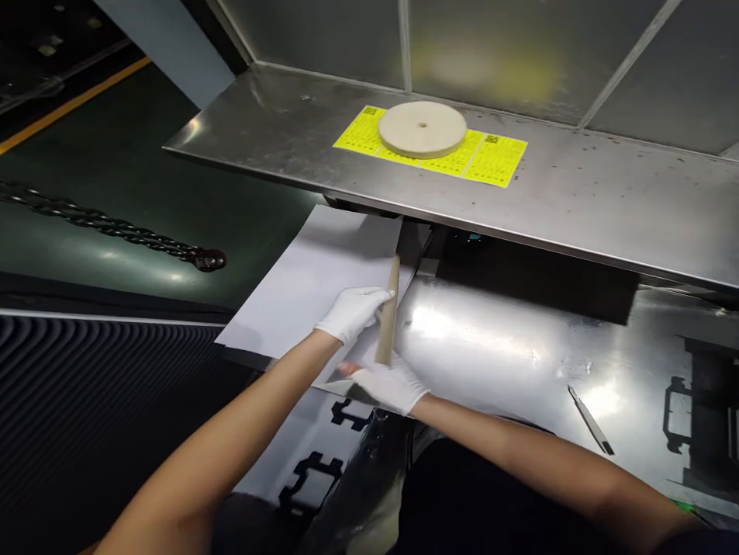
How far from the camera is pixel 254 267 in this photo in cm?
176.1

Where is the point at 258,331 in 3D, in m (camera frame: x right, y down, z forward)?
(-0.234, 0.158, 0.645)

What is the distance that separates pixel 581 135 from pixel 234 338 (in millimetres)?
773

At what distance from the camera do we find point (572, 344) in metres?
0.504

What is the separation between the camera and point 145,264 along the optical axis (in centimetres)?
201.4

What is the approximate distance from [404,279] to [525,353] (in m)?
0.367

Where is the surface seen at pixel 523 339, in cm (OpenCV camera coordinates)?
(36.2, 19.6, 53.4)

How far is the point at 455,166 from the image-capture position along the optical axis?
10.24 inches

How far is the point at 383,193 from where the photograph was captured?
0.265 m

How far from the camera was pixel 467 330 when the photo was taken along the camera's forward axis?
0.566 metres

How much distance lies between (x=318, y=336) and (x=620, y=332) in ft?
2.255

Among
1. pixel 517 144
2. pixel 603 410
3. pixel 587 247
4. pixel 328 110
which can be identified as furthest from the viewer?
pixel 603 410

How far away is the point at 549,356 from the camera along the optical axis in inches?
19.99

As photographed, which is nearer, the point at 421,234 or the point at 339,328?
the point at 339,328

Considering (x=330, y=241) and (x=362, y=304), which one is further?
(x=330, y=241)

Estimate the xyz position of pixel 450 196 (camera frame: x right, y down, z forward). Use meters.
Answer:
(0.083, -0.111, 0.249)

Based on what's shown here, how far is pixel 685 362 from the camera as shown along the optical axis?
0.432 meters

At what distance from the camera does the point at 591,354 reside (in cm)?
48.8

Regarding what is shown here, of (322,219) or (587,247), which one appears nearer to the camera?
(587,247)

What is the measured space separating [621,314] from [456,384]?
1.579 feet

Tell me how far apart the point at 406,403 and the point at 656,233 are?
0.401 meters

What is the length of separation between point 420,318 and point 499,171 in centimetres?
45.6

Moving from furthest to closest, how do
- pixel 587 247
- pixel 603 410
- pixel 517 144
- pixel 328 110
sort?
1. pixel 603 410
2. pixel 328 110
3. pixel 517 144
4. pixel 587 247
